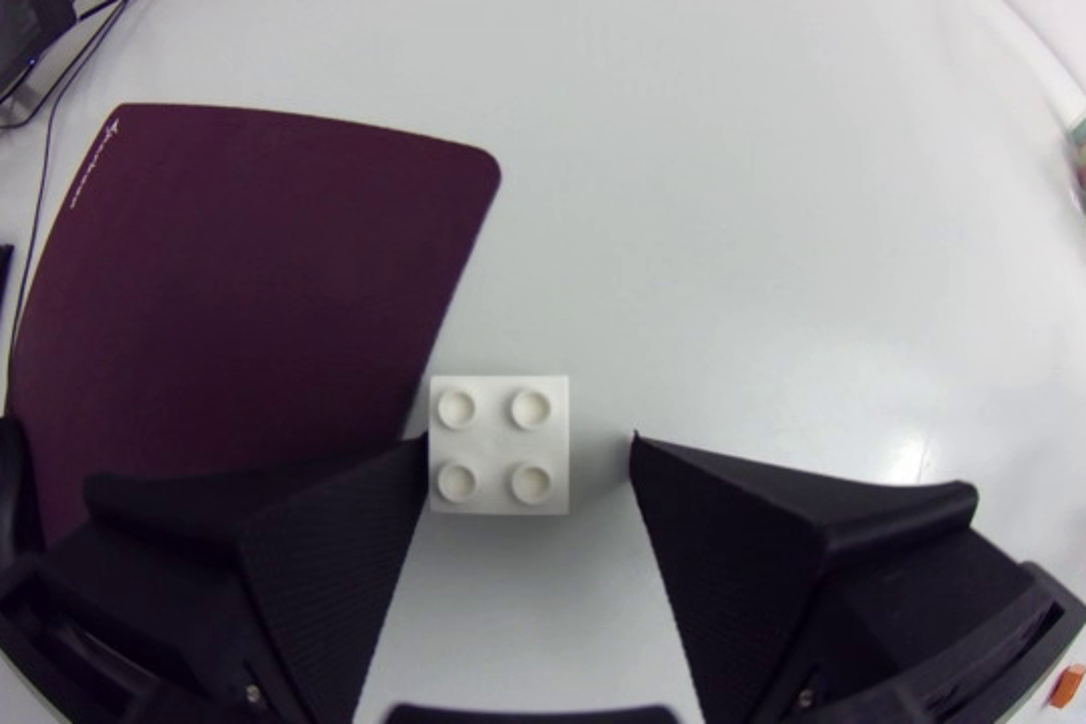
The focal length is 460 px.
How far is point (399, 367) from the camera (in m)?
0.122
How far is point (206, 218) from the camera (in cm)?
13.5
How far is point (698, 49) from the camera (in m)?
0.146
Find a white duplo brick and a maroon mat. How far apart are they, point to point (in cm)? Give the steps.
White duplo brick: at (499, 443), depth ≈ 9.9 cm
Maroon mat: at (208, 302), depth ≈ 12.7 cm
Offset in the image plane ≈ 10.8 cm
Depth offset = 12.7 - 9.9 = 2.8 cm
Total distance = √(offset in the image plane² + depth offset²) = √(10.8² + 2.8²) = 11.2 cm
